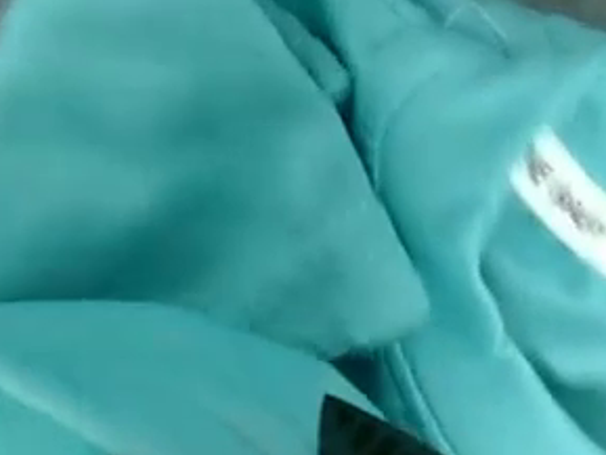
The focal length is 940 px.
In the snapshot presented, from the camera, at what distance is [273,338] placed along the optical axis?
0.453 ft

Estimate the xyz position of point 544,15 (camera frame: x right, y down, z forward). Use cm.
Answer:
(3.7, -3.2, 14.4)

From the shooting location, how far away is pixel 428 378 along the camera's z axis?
143mm

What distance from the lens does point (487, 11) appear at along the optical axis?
5.57 inches

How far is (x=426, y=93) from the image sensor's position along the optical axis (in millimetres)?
137

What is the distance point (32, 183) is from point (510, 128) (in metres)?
0.067

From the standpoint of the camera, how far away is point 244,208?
0.135 metres

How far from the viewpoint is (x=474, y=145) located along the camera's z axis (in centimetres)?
13.5

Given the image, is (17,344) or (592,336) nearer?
(17,344)

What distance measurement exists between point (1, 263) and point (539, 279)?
3.05 inches

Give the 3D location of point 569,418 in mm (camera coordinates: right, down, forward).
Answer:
(41, 30, 145)

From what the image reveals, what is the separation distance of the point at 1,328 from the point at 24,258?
1.3cm

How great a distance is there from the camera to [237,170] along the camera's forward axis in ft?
0.439

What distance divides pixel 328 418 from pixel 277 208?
0.030m

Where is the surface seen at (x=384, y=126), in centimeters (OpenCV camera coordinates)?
(1.2, -1.4, 13.6)

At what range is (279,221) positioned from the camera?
0.135 metres

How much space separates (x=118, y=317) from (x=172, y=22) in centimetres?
4.1

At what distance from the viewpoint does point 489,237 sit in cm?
13.7
